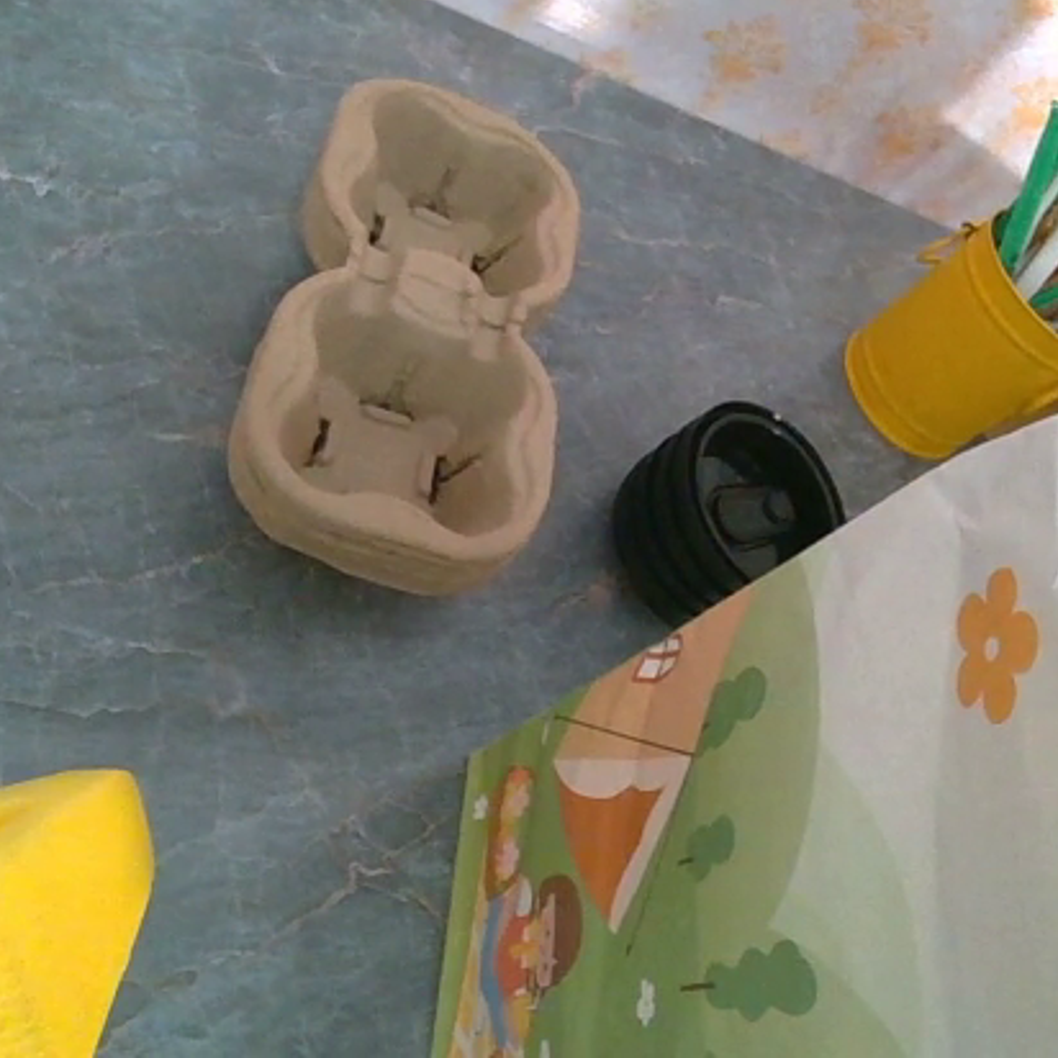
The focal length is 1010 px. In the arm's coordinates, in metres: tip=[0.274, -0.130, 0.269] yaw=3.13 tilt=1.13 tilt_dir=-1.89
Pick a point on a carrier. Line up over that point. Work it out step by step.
Carrier: at (409, 378)
Where the gripper would land: (118, 1018)
Gap right in the image ≈ 0.045 m
Gap up in the image ≈ 0.209 m
Image right, in the arm's axes = (cos(yaw), sin(yaw)) = (cos(3.13), sin(3.13)) = (-1.000, 0.012)
Image up, in the arm's axes = (-sin(yaw), cos(yaw)) = (-0.012, -1.000)
Move = gap right × image right + gap up × image up = 0.045 × (-1.000, 0.012) + 0.209 × (-0.012, -1.000) = (-0.048, -0.208) m
New position = tip + move = (0.274, -0.130) + (-0.048, -0.208) = (0.226, -0.338) m
Distance to move = √((-0.048)² + (-0.208)²) = 0.213 m
Lined up to begin with (within 0.02 m)? 0.213 ≥ 0.02, so no
